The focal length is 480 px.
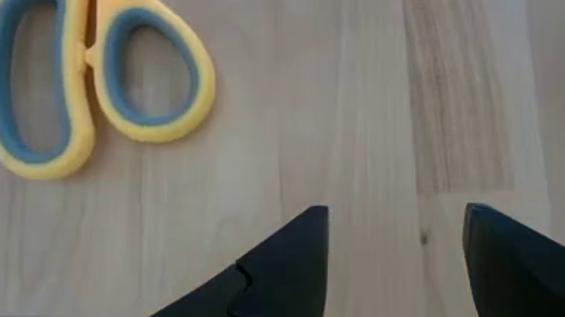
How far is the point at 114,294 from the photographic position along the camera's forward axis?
0.538 ft

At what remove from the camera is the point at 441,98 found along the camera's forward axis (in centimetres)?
17.0

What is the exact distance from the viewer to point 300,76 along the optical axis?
173mm

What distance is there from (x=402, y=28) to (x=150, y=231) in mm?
115

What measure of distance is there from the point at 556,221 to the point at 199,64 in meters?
0.138

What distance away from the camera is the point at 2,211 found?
170 mm

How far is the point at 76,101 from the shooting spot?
0.168 meters

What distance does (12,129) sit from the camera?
0.171 metres

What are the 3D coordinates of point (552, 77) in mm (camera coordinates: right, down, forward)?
(102, -31, 170)

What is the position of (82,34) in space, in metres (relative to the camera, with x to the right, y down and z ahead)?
(-0.069, -0.043, 0.173)

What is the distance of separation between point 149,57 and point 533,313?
0.487 feet

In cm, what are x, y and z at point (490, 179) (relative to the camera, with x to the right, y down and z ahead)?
(7.5, 0.8, 16.5)

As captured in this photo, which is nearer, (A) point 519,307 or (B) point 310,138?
(A) point 519,307

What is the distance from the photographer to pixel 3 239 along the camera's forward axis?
0.168 m

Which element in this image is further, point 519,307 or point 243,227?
point 243,227

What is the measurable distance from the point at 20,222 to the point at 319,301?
119 mm

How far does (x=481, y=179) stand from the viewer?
0.165 metres

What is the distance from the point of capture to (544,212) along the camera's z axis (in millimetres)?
163

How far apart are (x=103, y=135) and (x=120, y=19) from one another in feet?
0.133

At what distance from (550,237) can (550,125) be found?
0.041m
